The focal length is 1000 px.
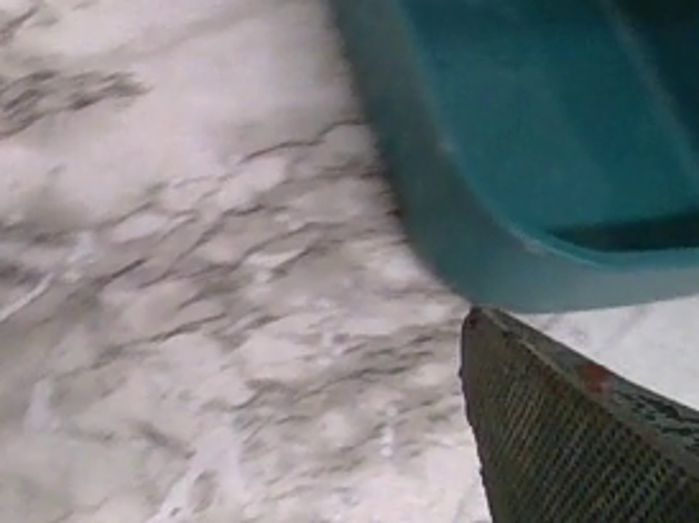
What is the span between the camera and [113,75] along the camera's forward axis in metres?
0.375

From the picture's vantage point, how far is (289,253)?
0.362 meters

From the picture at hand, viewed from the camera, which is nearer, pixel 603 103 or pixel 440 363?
pixel 440 363

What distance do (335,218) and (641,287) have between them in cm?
10.7

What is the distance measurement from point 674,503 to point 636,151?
362 mm

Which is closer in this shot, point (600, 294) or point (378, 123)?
point (600, 294)

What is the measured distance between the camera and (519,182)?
0.406 m

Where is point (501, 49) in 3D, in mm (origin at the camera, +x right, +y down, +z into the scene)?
(64, -91, 438)

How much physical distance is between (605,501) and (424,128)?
0.241 metres

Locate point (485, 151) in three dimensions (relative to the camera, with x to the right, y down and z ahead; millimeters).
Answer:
(53, -44, 408)

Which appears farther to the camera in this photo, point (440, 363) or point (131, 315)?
point (440, 363)

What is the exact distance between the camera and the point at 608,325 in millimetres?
391

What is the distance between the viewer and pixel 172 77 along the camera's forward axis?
383 mm

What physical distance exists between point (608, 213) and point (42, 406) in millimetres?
232

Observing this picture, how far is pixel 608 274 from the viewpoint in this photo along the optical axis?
324 millimetres

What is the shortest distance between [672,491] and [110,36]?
1.102ft

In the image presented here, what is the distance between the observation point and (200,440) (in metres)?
0.319

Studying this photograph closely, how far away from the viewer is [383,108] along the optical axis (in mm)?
374

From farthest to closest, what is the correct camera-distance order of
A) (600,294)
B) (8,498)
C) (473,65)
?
(473,65)
(600,294)
(8,498)

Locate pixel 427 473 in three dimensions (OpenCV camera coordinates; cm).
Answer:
(2.4, 6.9, 34.0)

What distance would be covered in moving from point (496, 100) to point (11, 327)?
0.719ft

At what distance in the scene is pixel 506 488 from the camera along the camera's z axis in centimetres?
13.4

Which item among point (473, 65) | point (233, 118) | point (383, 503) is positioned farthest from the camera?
point (473, 65)
